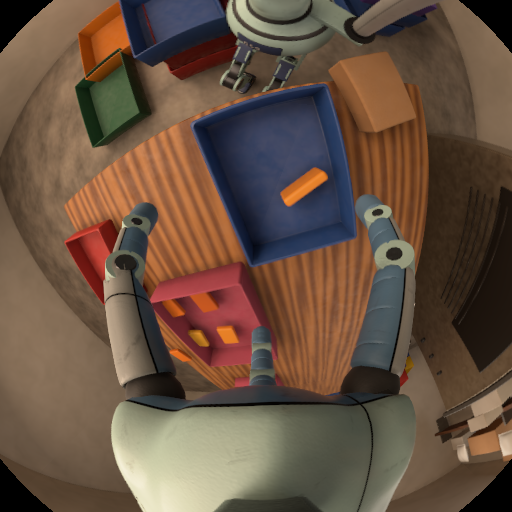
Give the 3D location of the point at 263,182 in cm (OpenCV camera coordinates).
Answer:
(2.2, -21.9, 55.8)

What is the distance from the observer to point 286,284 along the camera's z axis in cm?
79.2

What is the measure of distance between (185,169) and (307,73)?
1.128 metres

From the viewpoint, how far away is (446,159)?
0.770 meters

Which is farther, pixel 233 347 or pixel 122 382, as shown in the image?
pixel 233 347

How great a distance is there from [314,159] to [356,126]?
0.184 metres

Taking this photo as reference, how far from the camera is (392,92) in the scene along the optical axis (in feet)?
1.001

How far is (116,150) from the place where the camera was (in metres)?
1.106

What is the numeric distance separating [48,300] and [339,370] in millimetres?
4074

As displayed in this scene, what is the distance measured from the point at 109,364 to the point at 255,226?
4125 millimetres

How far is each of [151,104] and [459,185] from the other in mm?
2171

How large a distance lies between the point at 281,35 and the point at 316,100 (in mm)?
223

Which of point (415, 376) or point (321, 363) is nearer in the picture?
point (321, 363)

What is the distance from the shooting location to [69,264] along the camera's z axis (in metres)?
1.717

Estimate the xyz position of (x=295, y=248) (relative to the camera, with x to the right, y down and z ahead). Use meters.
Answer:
(0.119, -0.023, 0.587)

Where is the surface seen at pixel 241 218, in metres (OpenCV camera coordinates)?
(-0.046, -0.119, 0.618)

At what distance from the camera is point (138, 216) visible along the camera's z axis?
0.310 ft

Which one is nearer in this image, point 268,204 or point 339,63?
point 339,63

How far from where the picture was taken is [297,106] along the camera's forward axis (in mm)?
429

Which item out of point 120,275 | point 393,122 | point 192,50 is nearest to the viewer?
point 120,275

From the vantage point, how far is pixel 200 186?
1.875ft

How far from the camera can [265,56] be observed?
800 millimetres

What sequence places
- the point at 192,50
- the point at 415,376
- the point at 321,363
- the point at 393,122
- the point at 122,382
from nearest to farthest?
the point at 122,382
the point at 393,122
the point at 192,50
the point at 321,363
the point at 415,376
